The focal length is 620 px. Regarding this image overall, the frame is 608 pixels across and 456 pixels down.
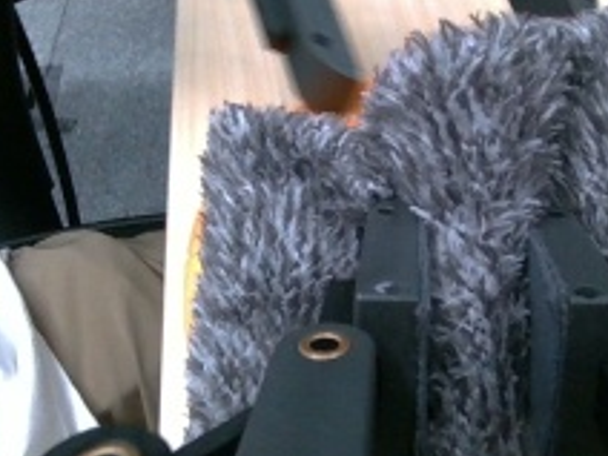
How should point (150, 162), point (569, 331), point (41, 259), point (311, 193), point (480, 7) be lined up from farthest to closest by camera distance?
1. point (150, 162)
2. point (41, 259)
3. point (480, 7)
4. point (311, 193)
5. point (569, 331)

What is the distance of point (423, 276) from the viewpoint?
7.8 centimetres

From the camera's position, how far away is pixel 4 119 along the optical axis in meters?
0.485

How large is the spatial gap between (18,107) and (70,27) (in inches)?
51.31

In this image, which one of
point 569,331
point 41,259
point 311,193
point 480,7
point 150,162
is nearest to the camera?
point 569,331

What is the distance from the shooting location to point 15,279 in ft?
1.197

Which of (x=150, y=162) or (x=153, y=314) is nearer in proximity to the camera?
(x=153, y=314)

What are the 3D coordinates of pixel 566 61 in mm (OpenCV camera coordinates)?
(36, -23, 80)

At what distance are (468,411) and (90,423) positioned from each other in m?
0.273

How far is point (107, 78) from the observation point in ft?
4.940

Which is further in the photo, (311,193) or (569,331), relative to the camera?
(311,193)

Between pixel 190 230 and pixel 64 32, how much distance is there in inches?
61.40

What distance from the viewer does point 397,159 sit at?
0.284ft

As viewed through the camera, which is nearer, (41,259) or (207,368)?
(207,368)

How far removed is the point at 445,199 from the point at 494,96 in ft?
0.052

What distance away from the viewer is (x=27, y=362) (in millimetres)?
315

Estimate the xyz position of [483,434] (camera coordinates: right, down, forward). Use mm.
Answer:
(24, 28, 83)

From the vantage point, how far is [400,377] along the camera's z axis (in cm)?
7.3

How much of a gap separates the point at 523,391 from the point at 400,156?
0.121ft

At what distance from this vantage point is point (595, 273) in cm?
7.2

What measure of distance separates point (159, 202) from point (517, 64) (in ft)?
3.964

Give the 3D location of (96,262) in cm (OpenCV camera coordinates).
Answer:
(-11.3, 1.9, 37.0)

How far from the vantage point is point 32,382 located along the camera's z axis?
0.308m
